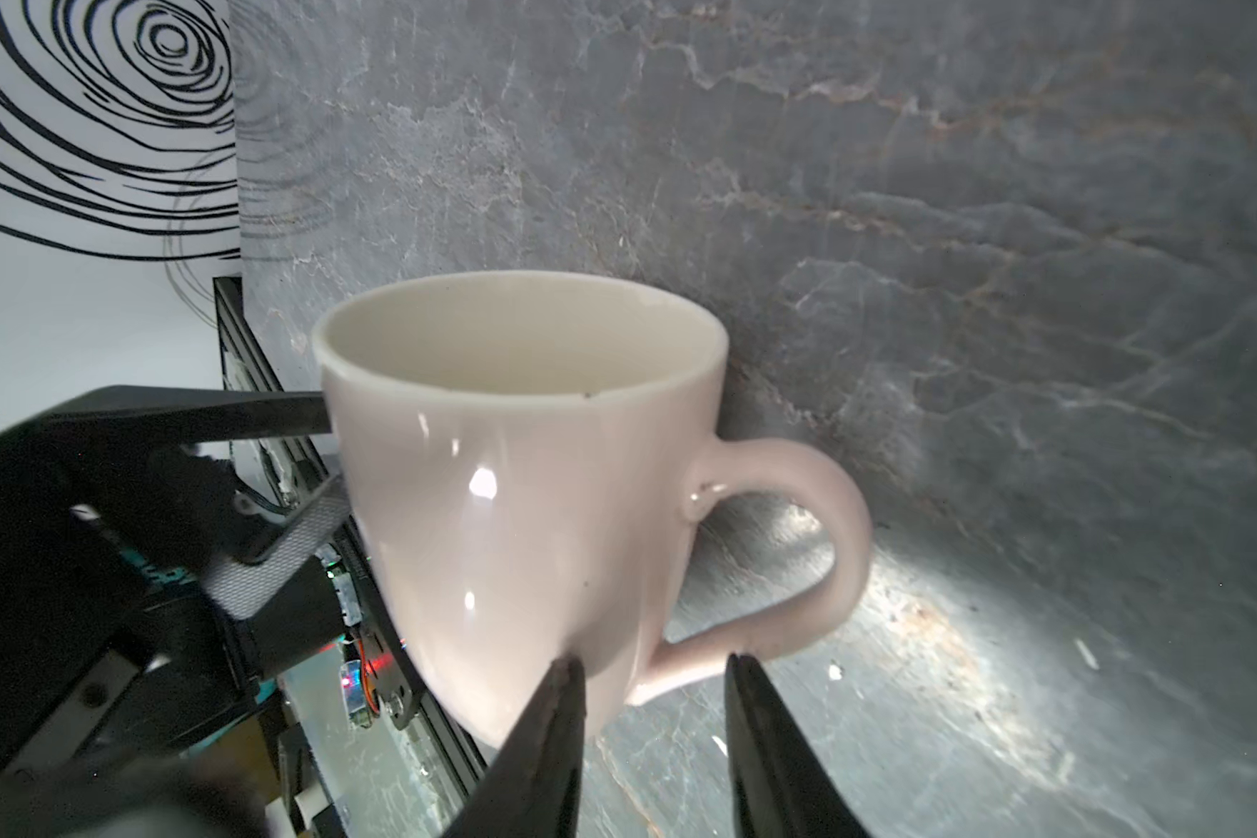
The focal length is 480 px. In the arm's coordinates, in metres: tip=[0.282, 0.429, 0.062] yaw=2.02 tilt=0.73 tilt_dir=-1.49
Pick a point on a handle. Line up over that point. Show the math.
Handle: at (814, 545)
Spot straight below the gripper: (706, 625)
Error right in the image ≈ 0.014 m
Error up in the image ≈ 0.012 m
Image right, in the arm's axes = (cos(yaw), sin(yaw)) = (cos(2.02), sin(2.02)) = (-0.434, 0.901)
Image up, in the arm's axes = (-sin(yaw), cos(yaw)) = (-0.901, -0.434)
Move = error right * image right + error up * image up = 0.014 * (-0.434, 0.901) + 0.012 * (-0.901, -0.434) = (-0.017, 0.007) m
Target = tip + move = (0.282, 0.429) + (-0.017, 0.007) = (0.265, 0.436) m
Distance to move = sqrt((-0.017)^2 + 0.007^2) = 0.018 m
Lined up before moving (within 0.02 m)? 0.018 < 0.02, so yes
